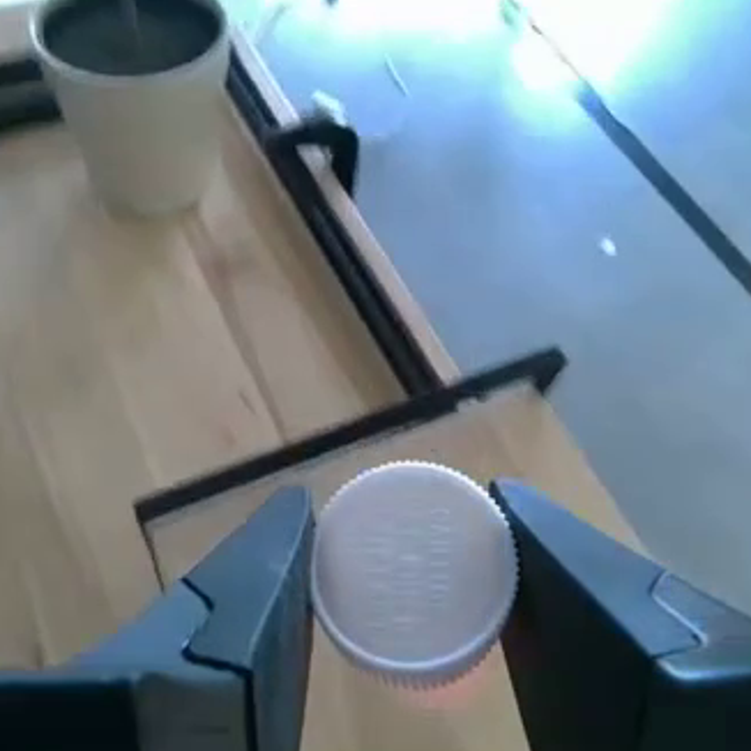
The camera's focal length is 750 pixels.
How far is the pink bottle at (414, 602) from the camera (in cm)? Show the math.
Physical size ~ 2.6 cm
Endpoints: (414, 461), (414, 685)
Size in pixels = 685 - 461 = 224 px
Depth = focal length * physical size / size in pixels = 750 * 2.6 / 224 = 8.7 cm
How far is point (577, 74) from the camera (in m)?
2.18
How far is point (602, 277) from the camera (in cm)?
177.4
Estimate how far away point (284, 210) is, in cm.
62.9
